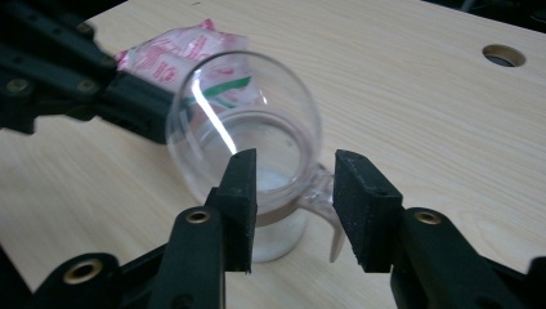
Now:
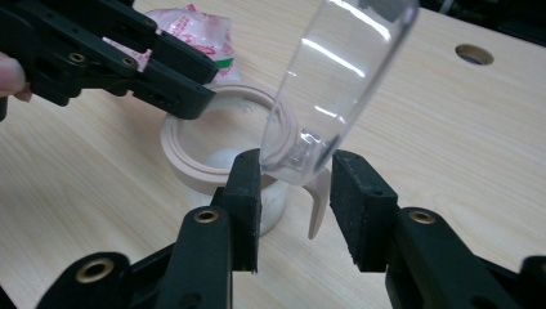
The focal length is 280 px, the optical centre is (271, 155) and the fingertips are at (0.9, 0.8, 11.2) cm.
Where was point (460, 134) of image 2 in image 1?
[489, 144]
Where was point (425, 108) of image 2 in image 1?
[450, 117]
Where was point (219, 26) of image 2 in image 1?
[236, 43]
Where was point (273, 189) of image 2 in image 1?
[292, 218]
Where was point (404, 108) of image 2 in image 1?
[428, 118]
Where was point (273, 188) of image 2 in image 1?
[292, 217]
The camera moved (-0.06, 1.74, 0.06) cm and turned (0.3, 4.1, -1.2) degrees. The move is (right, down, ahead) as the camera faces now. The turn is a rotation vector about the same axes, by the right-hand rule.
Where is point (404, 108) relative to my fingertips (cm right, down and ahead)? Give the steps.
In image 1: (428, 118)
Lens distortion: small
Corrected for the turn = (428, 118) rotated by (-0.3, -4.1, 1.2) degrees = (403, 124)
Shift in y = 124 − 108 = 16 px
Pixels from centre = 124 − 155 = -31 px
Depth = (focal length × move down − pixels from centre × move ahead) ÷ shift = (280 × 1.74 − (-31) × 0.06) ÷ 16 = (487.2 − (-1.86)) ÷ 16 = 489.06 ÷ 16 = 30.6 cm
Right of the camera = (x − centre x) × depth ÷ focal length = (404 − 271) × 30.6 ÷ 280 = 14.5 cm
Down from the camera = (y − centre y) × depth ÷ focal length = (108 − 155) × 30.6 ÷ 280 = -5.1 cm
From the fingertips = (right, down, depth) − fingertips = (14.5, -5.1, 30.6) − (0.9, 0.8, 11.2) = (13.6, -5.9, 19.4) cm
Between the fingers? no
